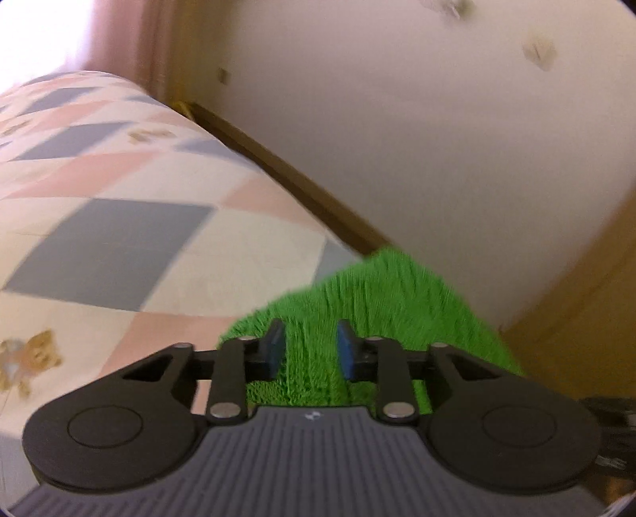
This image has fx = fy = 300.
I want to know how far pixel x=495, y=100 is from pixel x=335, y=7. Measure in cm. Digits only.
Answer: 69.7
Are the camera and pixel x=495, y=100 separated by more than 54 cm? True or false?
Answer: true
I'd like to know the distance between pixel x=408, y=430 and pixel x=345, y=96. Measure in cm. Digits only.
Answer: 120.6
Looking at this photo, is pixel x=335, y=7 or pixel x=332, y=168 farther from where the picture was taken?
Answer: pixel x=332, y=168
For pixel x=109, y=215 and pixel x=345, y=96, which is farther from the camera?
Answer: pixel x=345, y=96
